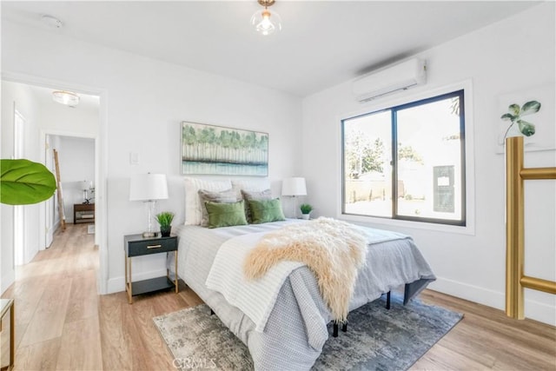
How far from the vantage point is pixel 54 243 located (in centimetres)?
476

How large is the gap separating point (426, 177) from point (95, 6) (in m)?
3.59

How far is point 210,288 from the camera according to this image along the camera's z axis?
196 cm

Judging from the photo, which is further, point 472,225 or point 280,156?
point 280,156

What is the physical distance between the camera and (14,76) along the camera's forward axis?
232 centimetres

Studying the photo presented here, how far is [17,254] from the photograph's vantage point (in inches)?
137

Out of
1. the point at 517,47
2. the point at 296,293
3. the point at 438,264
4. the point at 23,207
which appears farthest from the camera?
the point at 23,207

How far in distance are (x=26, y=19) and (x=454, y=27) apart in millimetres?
3904

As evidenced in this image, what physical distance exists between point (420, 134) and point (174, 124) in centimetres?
294

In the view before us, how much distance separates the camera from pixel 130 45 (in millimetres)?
2734

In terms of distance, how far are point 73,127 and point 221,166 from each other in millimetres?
3297

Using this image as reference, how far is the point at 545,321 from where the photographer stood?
2.11 metres

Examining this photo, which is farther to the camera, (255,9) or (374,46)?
(374,46)

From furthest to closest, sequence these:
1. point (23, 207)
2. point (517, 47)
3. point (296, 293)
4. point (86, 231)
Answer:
point (86, 231), point (23, 207), point (517, 47), point (296, 293)

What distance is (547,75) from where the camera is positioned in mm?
2135

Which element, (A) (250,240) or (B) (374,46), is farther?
(B) (374,46)

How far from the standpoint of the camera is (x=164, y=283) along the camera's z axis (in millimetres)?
2783

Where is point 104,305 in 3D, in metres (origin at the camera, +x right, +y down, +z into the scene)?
(-1.62, 1.12, 2.42)

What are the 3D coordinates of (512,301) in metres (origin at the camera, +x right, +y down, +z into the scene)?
(0.59, 0.29, 0.65)

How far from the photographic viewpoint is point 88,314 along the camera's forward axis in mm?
2230

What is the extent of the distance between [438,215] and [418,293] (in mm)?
922

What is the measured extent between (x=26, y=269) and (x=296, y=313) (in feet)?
12.5

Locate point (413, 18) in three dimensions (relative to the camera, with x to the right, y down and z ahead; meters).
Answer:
(1.20, -1.48, 2.31)
